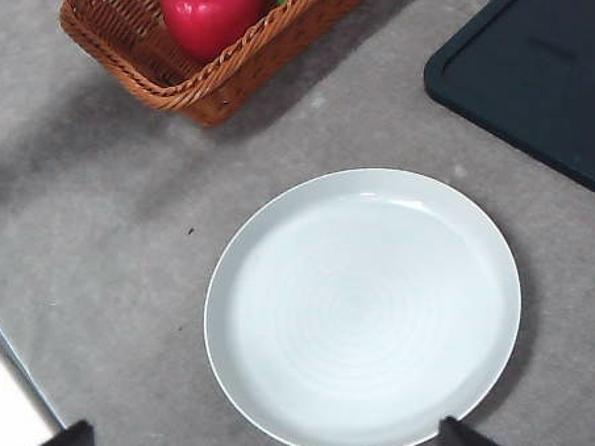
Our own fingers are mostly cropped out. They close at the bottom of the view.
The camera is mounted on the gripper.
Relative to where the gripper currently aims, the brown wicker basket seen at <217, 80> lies 1.3 inches left and 2.4 inches up.
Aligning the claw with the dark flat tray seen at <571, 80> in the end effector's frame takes 7.7 inches right and 2.5 inches up.
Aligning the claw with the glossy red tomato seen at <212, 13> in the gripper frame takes 1.5 inches left and 4.2 inches up.
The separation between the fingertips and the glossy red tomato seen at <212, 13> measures 15.4 inches.
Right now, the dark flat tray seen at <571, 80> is 14.4 inches from the gripper tips.
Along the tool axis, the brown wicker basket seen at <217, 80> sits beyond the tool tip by 12.8 inches.
